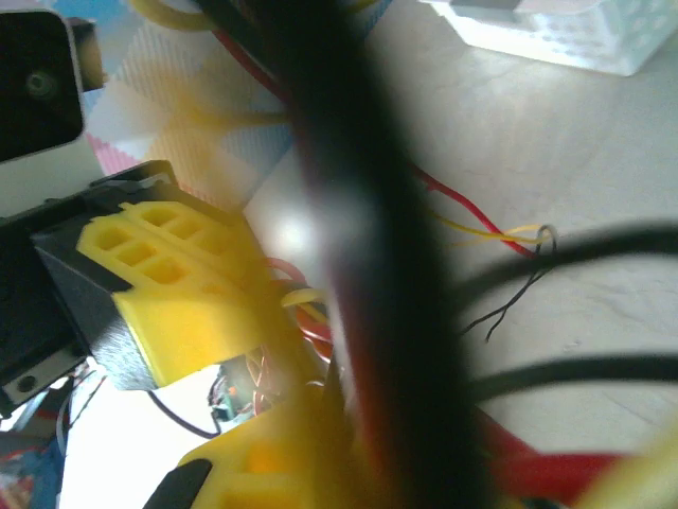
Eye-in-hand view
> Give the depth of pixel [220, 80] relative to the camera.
Approx. 62.5 centimeters
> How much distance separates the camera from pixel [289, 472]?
Approx. 6.2 centimeters
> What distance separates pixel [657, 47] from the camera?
Approx. 29.5 centimeters
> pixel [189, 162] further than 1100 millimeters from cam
Nope
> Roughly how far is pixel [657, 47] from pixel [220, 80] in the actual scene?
Approx. 53.3 centimeters
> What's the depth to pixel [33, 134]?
Approx. 13.0 centimeters
